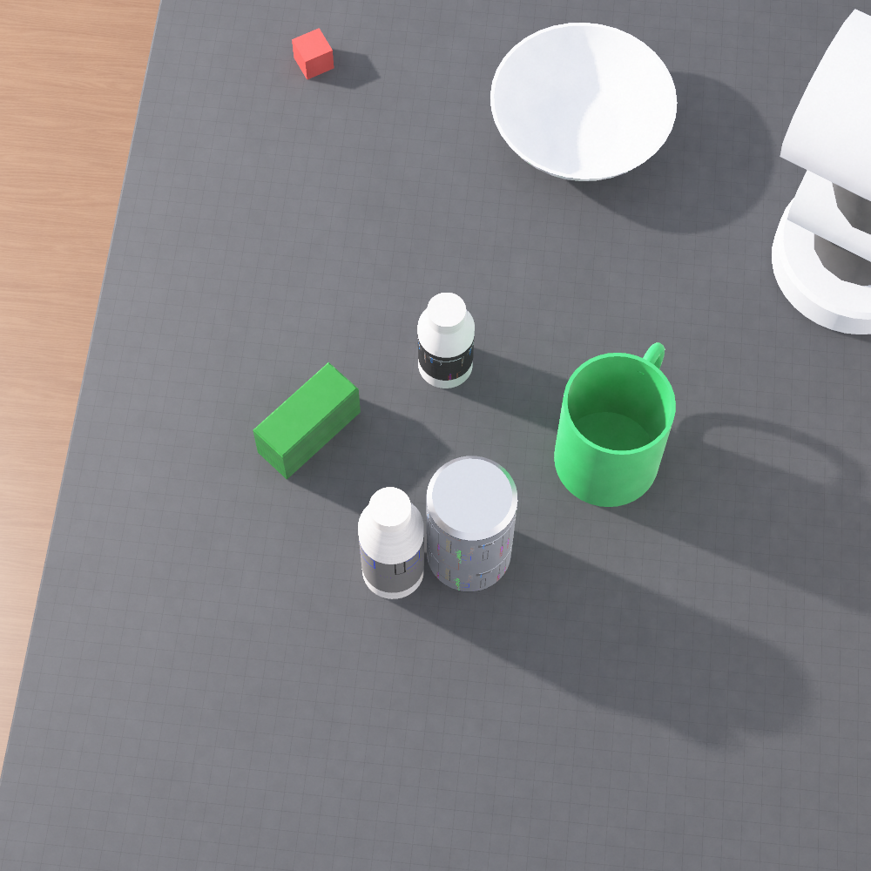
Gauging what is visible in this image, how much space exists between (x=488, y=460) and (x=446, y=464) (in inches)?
1.21

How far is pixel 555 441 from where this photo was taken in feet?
4.689

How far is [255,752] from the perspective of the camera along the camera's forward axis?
132.6 centimetres

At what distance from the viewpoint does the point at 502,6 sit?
160.2cm

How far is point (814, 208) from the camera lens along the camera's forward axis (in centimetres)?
137.1

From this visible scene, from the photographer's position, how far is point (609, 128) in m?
1.545

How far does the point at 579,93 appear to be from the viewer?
155.9 cm

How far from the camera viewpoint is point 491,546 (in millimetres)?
1289

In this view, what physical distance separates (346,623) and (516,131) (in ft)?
1.509

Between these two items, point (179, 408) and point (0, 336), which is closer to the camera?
point (179, 408)

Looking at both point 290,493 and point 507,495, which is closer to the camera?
point 507,495

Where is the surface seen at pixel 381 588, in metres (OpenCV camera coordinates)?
(-0.041, 0.117, 1.355)

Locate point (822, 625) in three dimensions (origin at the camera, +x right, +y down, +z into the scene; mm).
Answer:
(299, 147, 1367)

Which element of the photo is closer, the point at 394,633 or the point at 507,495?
the point at 507,495

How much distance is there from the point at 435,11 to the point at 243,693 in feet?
2.129

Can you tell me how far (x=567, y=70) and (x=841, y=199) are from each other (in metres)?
0.346

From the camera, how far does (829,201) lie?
1.360m
